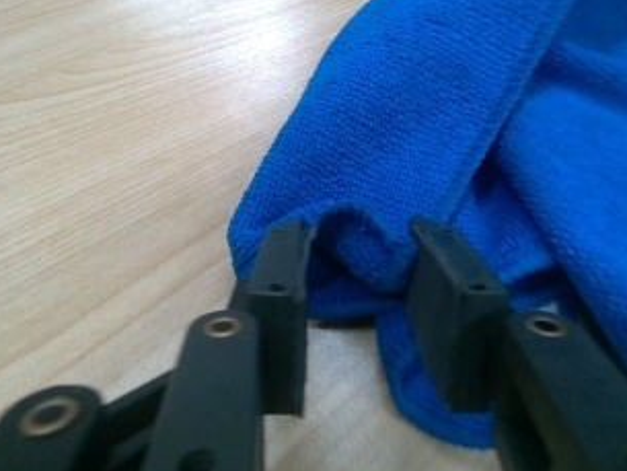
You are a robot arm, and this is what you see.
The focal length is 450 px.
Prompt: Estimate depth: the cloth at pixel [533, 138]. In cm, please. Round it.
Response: 12

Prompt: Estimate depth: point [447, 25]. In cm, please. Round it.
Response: 11

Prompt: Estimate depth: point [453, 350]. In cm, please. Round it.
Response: 8

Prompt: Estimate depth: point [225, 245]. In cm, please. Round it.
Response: 14

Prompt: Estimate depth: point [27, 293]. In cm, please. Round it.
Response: 13

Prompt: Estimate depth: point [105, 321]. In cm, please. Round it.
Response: 12

